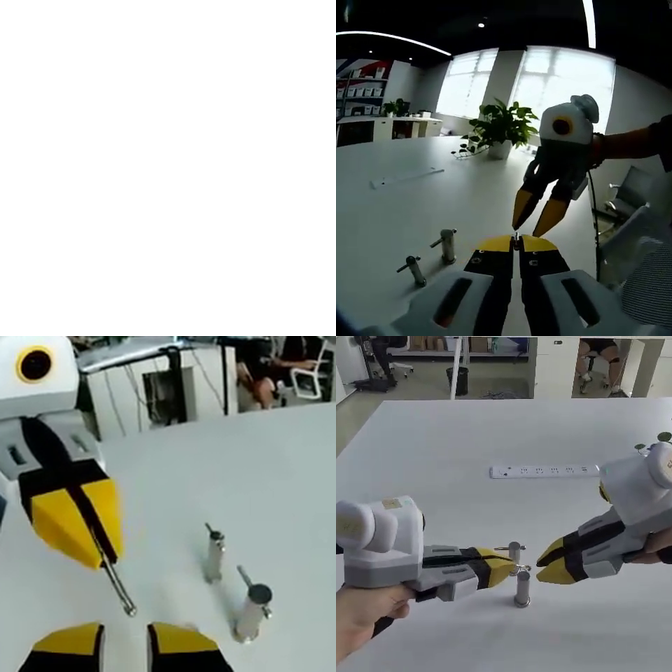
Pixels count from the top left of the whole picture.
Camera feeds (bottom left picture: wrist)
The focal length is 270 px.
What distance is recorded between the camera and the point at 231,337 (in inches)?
61.26

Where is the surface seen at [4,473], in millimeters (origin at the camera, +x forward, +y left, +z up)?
(135, 92, 18)

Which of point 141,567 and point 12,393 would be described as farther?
point 141,567

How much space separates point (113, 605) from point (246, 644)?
13.6 cm

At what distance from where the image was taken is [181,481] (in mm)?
430

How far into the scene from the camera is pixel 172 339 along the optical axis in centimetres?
59.4

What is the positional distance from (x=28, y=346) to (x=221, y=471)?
0.357m

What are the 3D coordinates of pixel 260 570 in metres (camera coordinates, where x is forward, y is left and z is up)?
(0.283, -0.103, -0.071)

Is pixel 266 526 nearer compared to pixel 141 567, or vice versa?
pixel 141 567

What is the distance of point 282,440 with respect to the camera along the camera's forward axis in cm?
52.8

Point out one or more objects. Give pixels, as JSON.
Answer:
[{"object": "cotter pin", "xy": [118, 582]}]

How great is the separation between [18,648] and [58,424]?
0.216 metres

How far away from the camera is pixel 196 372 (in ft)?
6.376

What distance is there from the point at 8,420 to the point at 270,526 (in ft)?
1.023

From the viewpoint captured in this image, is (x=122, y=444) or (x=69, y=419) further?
(x=122, y=444)

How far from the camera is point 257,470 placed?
44.4 centimetres

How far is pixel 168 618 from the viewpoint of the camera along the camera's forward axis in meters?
0.246

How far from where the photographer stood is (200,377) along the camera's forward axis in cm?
197.2
